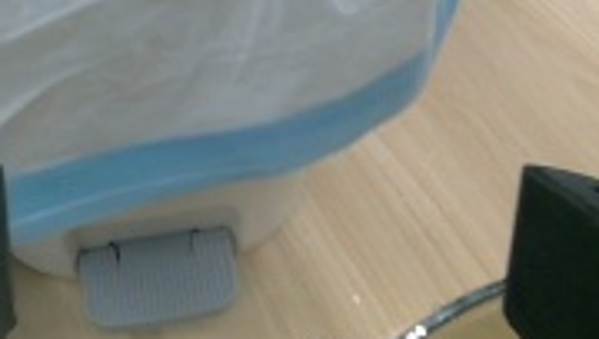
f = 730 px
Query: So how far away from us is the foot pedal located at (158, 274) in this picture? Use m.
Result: 0.312 m
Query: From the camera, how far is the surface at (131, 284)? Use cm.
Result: 30.8 cm
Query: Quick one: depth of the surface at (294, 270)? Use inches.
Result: 13.8 in
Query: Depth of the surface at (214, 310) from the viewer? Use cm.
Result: 30.7 cm
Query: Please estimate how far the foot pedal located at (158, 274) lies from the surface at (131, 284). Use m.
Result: 0.012 m
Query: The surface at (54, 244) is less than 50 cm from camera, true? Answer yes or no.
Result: Yes
